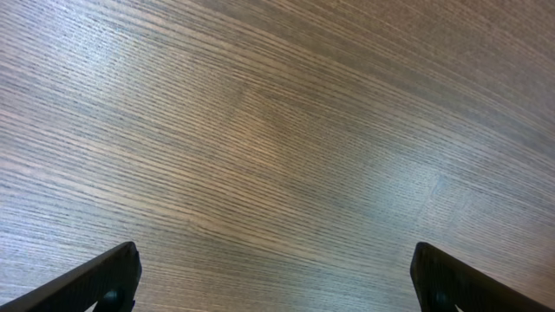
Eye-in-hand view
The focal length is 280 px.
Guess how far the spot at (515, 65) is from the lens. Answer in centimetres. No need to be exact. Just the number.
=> 21
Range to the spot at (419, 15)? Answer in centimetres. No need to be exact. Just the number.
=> 18
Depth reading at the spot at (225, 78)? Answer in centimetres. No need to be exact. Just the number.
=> 17
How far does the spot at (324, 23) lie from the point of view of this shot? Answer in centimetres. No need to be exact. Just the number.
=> 17
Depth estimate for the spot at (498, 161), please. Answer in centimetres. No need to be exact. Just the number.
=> 23
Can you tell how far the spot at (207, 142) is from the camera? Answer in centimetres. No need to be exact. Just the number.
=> 17
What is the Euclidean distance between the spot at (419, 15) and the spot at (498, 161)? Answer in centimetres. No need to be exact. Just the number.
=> 14
